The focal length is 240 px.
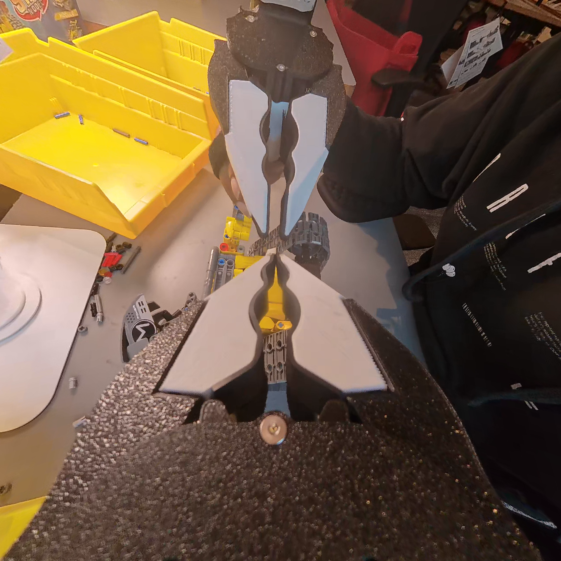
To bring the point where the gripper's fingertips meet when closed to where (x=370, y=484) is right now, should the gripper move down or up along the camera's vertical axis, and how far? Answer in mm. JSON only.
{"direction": "down", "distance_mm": 53}

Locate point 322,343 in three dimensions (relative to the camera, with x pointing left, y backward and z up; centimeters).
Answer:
(-1.4, -7.8, -2.1)

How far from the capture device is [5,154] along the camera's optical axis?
0.783ft

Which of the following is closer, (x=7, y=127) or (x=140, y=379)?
(x=140, y=379)

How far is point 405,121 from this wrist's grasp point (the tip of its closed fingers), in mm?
346

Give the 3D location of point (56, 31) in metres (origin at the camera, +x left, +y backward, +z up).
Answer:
(0.390, -0.410, 0.435)

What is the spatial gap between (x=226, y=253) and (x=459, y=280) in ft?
0.88

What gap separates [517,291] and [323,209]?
28.6 cm

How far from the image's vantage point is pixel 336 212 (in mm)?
417

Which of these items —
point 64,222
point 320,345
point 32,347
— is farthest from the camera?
point 64,222

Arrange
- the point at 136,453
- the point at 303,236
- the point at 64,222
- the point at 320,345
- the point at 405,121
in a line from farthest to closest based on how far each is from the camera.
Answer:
the point at 405,121, the point at 64,222, the point at 303,236, the point at 320,345, the point at 136,453

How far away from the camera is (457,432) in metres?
0.06

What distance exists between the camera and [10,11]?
0.35 m

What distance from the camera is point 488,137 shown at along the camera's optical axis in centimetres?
26.4

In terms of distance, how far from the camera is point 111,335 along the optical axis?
0.851 ft

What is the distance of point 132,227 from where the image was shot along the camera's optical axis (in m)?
0.28

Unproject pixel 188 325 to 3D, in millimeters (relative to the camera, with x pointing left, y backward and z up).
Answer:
(33, -84, -16)

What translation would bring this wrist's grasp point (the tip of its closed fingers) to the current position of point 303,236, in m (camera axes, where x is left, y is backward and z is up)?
(-0.018, -0.031, 0.020)

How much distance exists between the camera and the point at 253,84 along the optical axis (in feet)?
0.49

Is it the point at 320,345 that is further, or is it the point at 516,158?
the point at 516,158

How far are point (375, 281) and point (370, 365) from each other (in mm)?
321

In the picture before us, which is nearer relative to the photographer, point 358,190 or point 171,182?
point 171,182

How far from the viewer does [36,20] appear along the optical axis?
0.38m

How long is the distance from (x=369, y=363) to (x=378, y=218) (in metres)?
0.42

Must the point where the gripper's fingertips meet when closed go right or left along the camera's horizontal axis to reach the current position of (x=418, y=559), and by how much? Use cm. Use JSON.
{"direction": "right", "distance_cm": 2.2}

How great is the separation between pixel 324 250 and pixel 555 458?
0.846 feet

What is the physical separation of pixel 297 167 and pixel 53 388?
0.29 metres
